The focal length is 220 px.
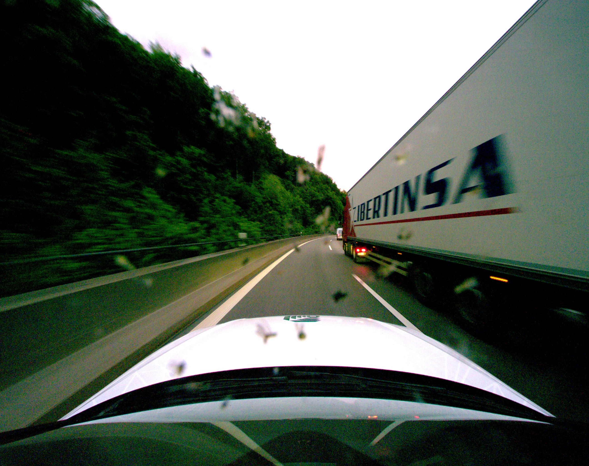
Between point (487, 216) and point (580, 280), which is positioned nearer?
point (580, 280)

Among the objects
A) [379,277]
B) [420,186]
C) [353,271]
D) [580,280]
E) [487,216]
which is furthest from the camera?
[353,271]

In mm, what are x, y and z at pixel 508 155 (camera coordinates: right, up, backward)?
(2450, 872, -2571)

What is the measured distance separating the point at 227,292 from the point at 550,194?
5.55 meters

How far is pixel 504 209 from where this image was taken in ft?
8.69

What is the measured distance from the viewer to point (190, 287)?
5.02 meters

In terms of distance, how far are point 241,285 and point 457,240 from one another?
515 centimetres

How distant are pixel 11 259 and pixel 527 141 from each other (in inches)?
1289

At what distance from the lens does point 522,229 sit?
2.42 metres

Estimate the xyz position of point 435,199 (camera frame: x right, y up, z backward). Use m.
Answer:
(2.53, 0.59, -4.08)

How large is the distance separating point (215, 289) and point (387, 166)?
19.0ft

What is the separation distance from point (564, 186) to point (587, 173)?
0.19 m

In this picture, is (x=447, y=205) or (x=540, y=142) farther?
(x=447, y=205)

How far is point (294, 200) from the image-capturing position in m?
67.8

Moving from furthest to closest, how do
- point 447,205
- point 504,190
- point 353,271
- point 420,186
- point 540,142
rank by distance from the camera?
1. point 353,271
2. point 420,186
3. point 447,205
4. point 504,190
5. point 540,142

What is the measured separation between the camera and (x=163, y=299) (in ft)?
13.2

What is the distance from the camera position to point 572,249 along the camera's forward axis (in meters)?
1.98

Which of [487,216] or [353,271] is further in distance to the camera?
[353,271]

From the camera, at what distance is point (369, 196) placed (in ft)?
27.9

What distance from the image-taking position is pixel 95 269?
65.4ft

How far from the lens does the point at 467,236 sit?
3.28 meters

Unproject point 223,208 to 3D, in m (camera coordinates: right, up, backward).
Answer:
(-13.77, 4.10, -40.10)

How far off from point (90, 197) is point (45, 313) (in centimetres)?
3530
